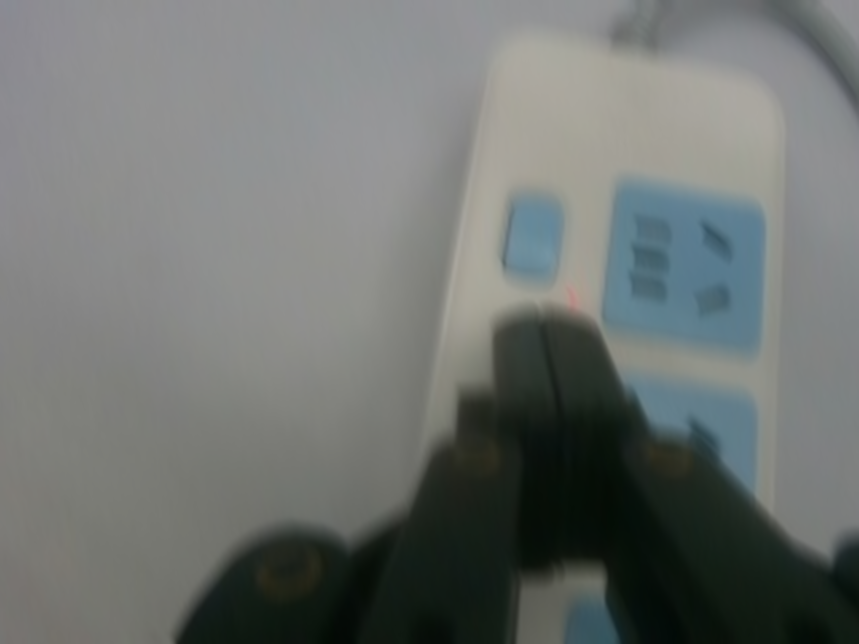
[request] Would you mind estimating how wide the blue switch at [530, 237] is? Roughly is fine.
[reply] 11 mm
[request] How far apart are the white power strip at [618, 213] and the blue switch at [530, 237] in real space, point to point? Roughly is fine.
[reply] 20 mm
